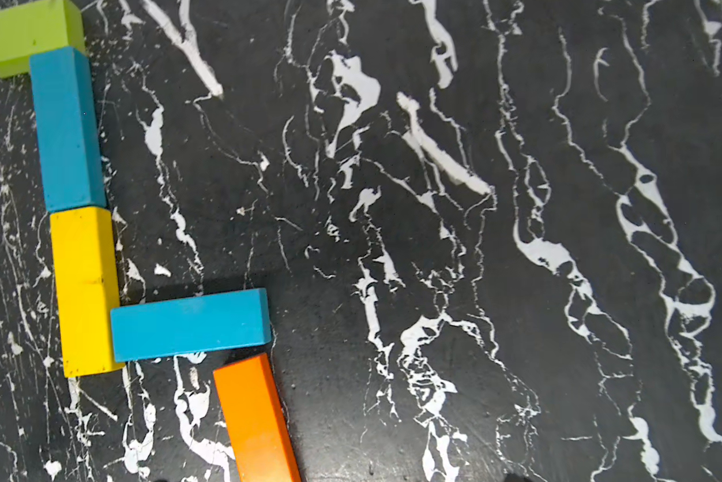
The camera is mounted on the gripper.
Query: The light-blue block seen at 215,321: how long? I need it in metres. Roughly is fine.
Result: 0.09 metres.
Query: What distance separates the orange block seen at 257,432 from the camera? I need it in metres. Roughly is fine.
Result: 0.21 metres.
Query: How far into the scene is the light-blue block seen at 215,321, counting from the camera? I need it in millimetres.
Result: 218 millimetres.
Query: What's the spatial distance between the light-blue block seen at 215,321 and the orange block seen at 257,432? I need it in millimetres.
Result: 62 millimetres.
